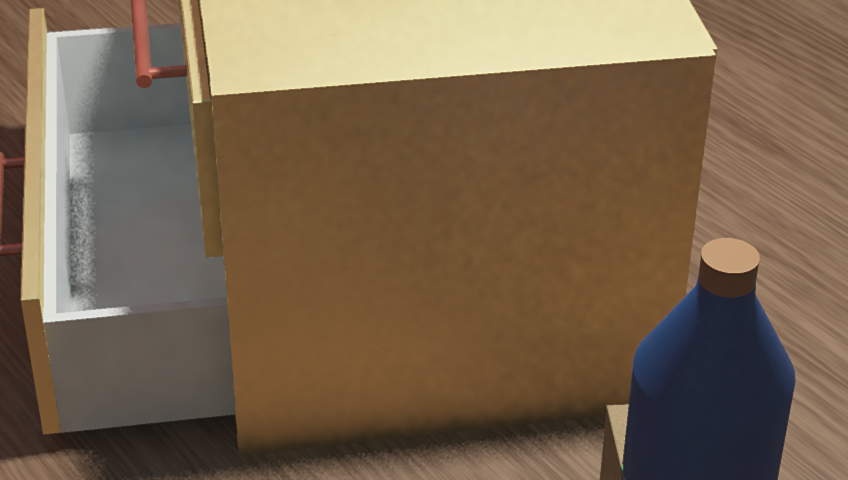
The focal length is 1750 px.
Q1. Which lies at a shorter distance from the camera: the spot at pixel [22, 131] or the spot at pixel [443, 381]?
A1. The spot at pixel [443, 381].

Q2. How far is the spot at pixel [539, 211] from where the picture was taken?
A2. 114cm.

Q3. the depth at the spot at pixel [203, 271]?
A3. 136cm.

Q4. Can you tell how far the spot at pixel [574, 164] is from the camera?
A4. 112cm.

